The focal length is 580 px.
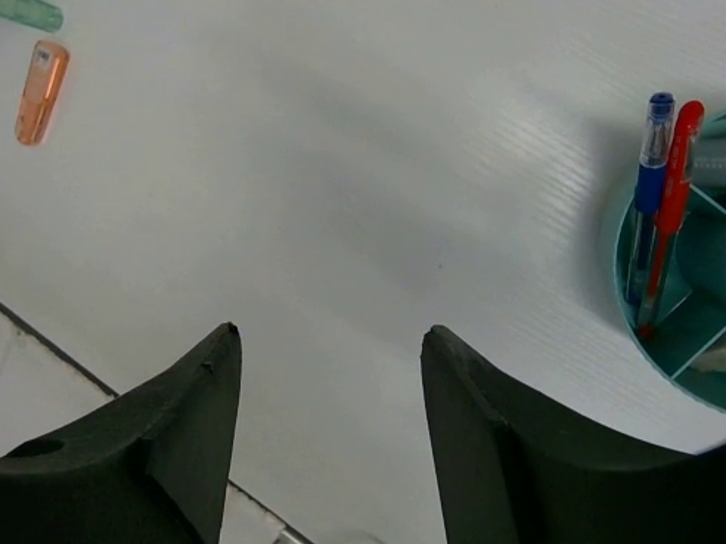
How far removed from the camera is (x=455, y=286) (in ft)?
1.296

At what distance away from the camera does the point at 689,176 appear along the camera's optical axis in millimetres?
253

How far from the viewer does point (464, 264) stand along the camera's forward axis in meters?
0.391

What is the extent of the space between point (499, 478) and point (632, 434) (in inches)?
13.63

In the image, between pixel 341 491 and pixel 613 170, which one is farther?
pixel 341 491

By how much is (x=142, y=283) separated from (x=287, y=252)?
5.09 inches

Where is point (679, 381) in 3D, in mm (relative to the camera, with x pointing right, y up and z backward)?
(154, -53, -289)

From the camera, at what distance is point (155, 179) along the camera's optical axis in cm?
44.3

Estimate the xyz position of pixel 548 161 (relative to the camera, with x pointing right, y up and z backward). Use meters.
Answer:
(0.116, 0.070, -0.367)

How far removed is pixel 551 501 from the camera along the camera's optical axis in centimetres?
6.2

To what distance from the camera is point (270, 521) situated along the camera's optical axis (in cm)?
45.9

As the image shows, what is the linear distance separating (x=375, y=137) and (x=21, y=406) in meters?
0.396

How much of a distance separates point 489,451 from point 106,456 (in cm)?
5.1

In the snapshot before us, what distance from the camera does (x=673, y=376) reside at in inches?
10.83

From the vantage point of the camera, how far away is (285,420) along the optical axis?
44.4 centimetres

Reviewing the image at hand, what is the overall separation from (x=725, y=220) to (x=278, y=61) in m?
0.291

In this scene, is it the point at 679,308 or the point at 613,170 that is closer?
the point at 679,308

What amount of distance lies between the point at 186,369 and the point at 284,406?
0.344 meters

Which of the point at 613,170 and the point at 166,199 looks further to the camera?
the point at 166,199

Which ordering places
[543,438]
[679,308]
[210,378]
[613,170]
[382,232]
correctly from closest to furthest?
[543,438]
[210,378]
[679,308]
[613,170]
[382,232]

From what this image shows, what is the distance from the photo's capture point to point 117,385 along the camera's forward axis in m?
0.481

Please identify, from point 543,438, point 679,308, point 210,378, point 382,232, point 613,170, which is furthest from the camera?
point 382,232

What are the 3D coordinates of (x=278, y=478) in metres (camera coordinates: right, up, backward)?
(-0.066, -0.160, -0.454)
